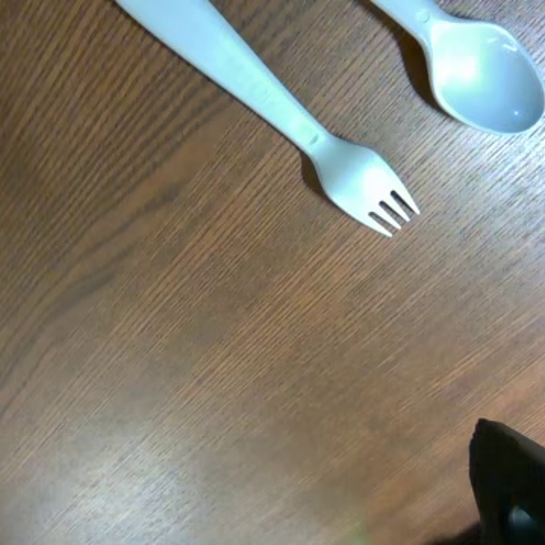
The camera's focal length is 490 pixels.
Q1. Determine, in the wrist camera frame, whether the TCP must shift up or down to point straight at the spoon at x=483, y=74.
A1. Up.

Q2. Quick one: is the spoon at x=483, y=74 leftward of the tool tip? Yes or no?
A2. No.

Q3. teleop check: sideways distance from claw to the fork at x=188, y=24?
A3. Left by 0.3 inches.

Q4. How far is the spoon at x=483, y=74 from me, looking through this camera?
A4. 7.3 inches.

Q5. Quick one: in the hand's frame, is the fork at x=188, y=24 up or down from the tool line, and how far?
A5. Up by 3.1 inches.

